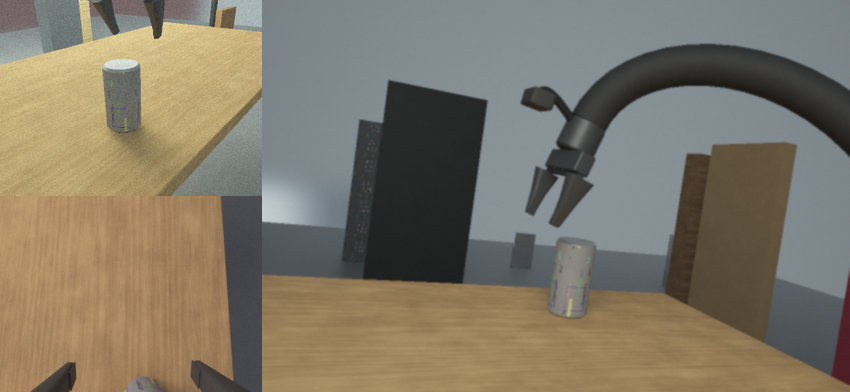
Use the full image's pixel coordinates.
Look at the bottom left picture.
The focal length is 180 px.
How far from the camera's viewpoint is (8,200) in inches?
12.71

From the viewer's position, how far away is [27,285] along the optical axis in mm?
302

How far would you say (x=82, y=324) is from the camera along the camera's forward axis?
0.982 feet

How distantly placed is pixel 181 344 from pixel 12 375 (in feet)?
0.917

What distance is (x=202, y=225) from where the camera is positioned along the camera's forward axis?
1.143 ft

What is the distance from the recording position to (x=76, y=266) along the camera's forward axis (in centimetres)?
31.4

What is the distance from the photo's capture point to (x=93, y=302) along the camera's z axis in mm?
307

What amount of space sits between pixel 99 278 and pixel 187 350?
0.196 m

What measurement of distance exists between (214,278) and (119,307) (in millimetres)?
182

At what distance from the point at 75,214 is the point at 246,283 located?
1.006 metres

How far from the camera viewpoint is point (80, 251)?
1.048ft

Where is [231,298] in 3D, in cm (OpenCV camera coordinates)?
(54.2, 2.5, 98.9)

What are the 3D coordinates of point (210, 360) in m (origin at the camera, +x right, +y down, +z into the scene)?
(0.135, 0.112, 0.309)

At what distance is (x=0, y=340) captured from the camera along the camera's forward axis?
284mm

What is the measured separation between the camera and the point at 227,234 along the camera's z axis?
105.0 cm

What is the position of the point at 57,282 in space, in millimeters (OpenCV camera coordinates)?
(-127, -20, 307)

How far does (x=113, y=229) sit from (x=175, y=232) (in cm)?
11.8
